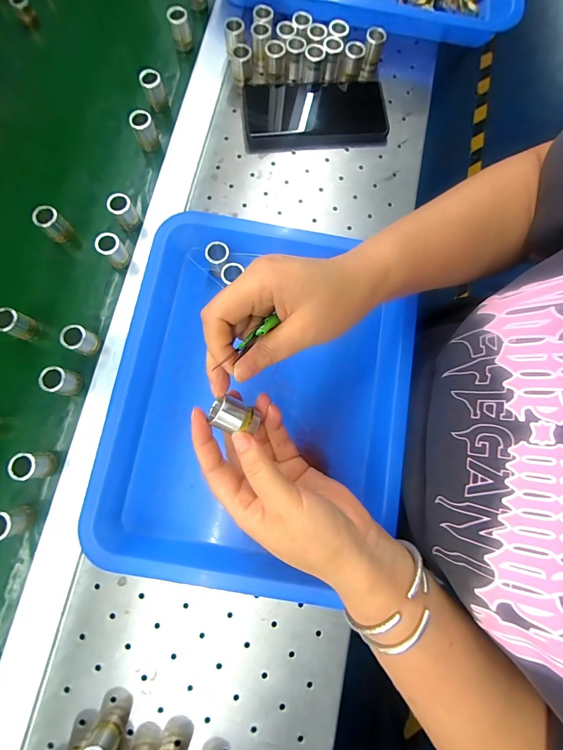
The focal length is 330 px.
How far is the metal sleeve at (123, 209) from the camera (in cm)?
34.6
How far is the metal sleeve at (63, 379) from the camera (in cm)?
30.7
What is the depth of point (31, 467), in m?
0.285
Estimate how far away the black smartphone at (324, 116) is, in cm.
38.2
